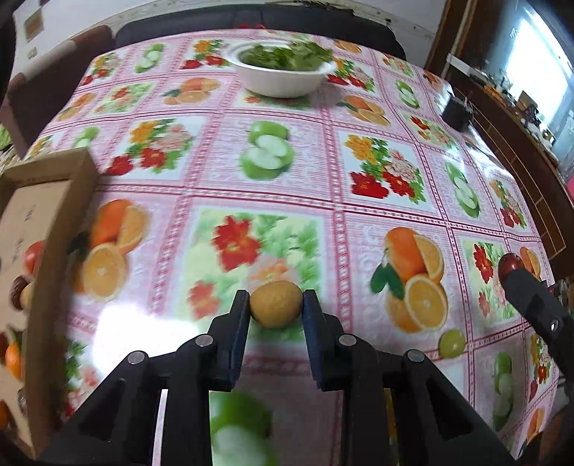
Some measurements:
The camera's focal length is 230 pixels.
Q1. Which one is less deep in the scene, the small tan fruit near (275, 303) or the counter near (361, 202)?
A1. the small tan fruit

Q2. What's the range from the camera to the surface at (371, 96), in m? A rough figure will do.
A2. 0.32 meters

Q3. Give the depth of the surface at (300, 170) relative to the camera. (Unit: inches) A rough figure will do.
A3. 8 inches

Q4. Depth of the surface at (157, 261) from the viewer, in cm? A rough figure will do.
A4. 14 centimeters

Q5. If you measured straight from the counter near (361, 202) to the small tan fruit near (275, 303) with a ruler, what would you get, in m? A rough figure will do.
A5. 0.12 meters

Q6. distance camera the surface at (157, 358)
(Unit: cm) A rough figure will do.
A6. 7 centimeters

